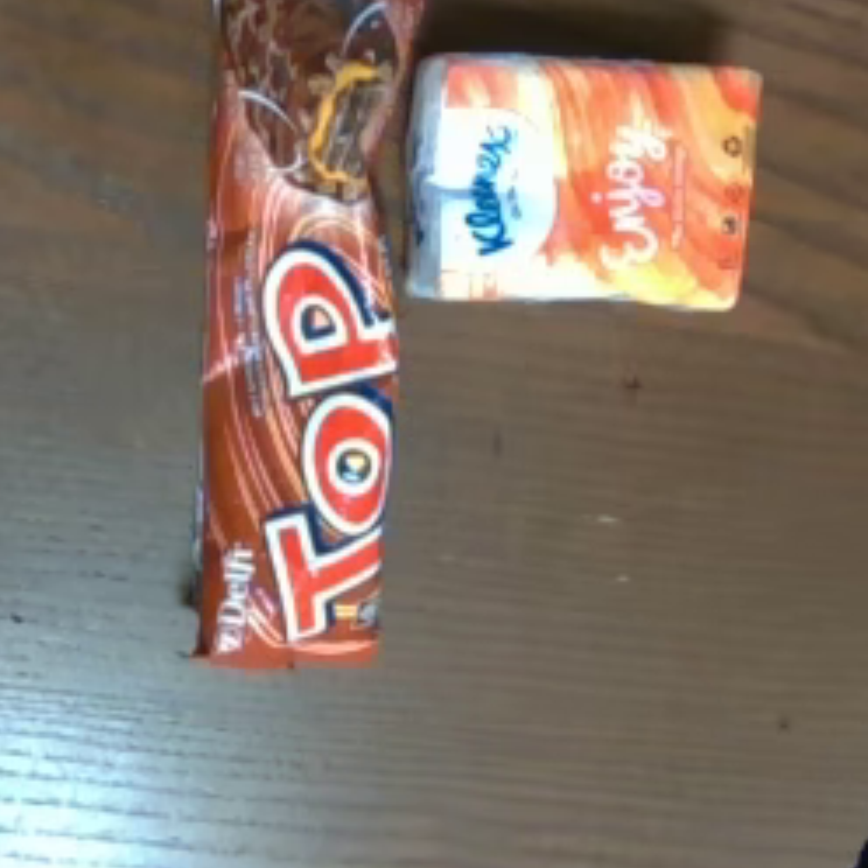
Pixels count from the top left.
Q: Viewed upside down, would the candy bar look higher in the photo than the tissue pack?
A: yes
Q: To stack the candy bar on top of the tissue pack, which way across the picture must the candy bar be moved, right or left?
A: right
Q: Which edge should a side-to-side scan start from, right or left, if the tissue pack is meant to come ahead of the candy bar?
A: right
